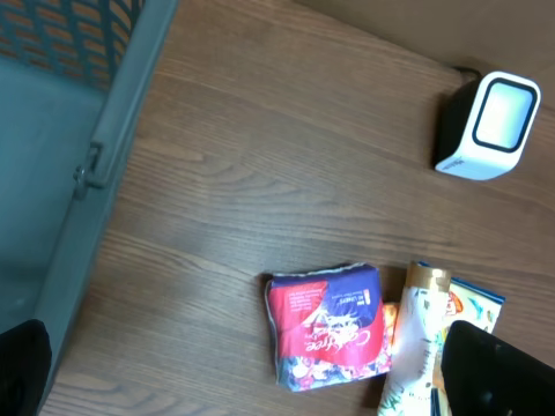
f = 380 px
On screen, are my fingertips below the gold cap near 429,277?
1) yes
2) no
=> 1) yes
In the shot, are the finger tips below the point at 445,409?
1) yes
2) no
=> 2) no
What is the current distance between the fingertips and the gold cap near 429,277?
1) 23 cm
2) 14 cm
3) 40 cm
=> 3) 40 cm
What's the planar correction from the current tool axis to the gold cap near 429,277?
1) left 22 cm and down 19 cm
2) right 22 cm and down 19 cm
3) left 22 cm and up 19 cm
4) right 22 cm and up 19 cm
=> 2) right 22 cm and down 19 cm
